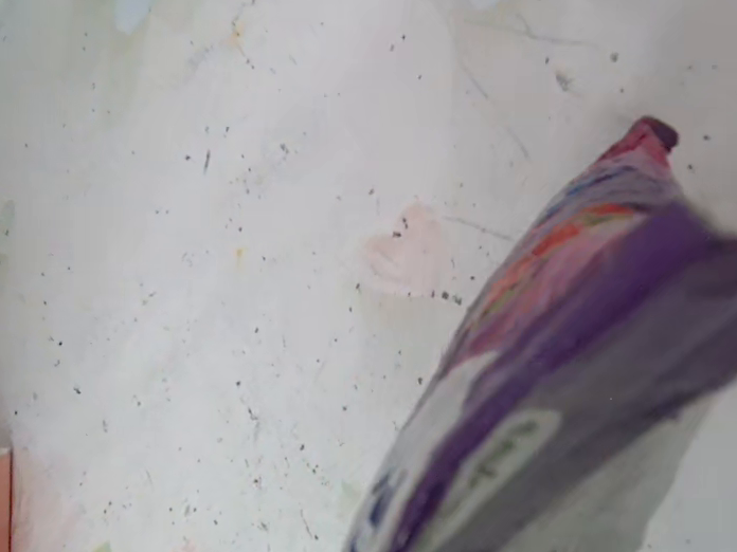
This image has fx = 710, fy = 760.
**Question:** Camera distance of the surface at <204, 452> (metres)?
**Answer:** 0.310 m

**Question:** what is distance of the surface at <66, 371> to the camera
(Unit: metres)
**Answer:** 0.378 m

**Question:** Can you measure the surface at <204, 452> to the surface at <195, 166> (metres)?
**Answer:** 0.127 m

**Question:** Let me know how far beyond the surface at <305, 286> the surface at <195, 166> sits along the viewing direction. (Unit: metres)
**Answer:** 0.051 m

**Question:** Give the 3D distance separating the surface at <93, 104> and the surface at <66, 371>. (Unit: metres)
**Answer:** 0.141 m

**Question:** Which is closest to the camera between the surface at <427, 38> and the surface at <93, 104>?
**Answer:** The surface at <427, 38>

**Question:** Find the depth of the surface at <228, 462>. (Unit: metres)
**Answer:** 0.301 m

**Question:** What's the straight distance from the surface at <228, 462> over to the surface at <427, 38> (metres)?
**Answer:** 0.182 m

